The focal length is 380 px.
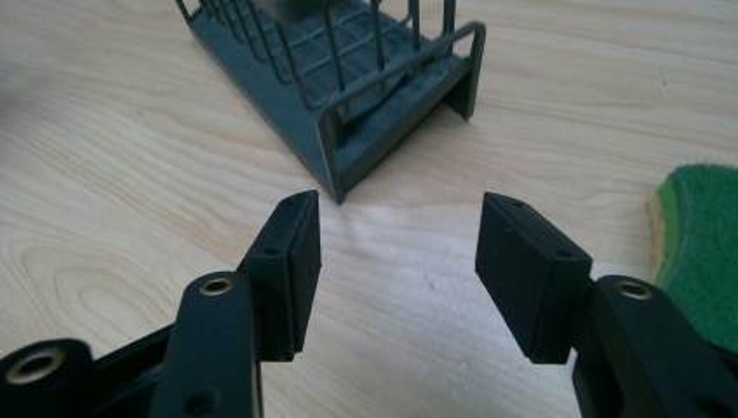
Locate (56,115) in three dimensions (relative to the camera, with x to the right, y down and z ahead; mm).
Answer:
(-229, -68, 275)

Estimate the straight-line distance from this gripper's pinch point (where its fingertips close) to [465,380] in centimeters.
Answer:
6.9

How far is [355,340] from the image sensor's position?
15.4cm

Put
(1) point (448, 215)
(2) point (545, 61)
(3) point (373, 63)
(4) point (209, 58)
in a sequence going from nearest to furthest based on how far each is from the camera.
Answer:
(1) point (448, 215)
(3) point (373, 63)
(2) point (545, 61)
(4) point (209, 58)

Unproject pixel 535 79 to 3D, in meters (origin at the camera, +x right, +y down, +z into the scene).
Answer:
(0.103, -0.080, 0.232)

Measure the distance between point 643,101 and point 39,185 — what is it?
0.36m

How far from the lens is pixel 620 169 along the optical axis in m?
0.18

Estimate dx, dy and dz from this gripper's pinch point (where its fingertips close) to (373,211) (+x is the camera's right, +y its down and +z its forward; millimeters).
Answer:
(-6, -5, 77)

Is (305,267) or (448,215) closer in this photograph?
(305,267)

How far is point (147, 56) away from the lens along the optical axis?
307 millimetres

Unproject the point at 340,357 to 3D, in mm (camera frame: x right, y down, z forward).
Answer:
(-11, 60, 151)

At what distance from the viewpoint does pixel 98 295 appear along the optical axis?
18.2cm

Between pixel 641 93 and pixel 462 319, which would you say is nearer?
pixel 462 319

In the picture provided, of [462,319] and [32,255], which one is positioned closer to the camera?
[462,319]

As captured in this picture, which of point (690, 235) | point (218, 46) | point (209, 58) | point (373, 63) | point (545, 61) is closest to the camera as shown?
point (690, 235)

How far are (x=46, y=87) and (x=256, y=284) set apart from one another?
0.34 meters

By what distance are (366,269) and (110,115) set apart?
225 mm

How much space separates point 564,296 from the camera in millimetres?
74

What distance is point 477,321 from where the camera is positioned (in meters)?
0.15

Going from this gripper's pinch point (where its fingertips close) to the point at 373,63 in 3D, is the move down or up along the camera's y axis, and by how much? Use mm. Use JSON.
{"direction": "up", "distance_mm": 87}

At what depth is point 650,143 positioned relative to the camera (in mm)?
193

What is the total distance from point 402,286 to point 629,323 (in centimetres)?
10.9

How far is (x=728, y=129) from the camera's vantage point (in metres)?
0.19

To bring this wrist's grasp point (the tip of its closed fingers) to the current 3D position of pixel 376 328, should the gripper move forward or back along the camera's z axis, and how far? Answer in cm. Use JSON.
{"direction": "forward", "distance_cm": 4.3}

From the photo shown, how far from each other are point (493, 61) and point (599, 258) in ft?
0.48

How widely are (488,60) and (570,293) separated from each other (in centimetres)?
21.3

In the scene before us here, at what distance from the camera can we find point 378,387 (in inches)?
5.62
